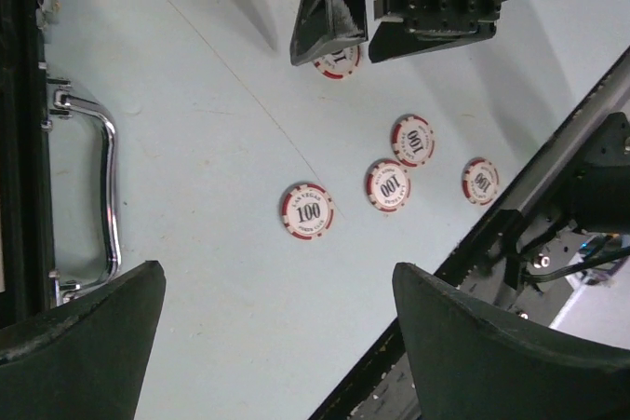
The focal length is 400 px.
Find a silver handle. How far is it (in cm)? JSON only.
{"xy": [68, 103], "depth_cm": 20.2}
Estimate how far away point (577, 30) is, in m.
0.387
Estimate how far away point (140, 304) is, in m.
0.125
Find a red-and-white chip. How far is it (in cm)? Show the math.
Position in the image: (306, 209)
Endpoints: (307, 183), (307, 239)
Size in pixels = 239 − 183 = 56 px
Actual size ≈ 4.0 cm
Depth = focal length × actual size / size in pixels = 400 × 4.0 / 56 = 28.6 cm
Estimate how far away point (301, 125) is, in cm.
28.4
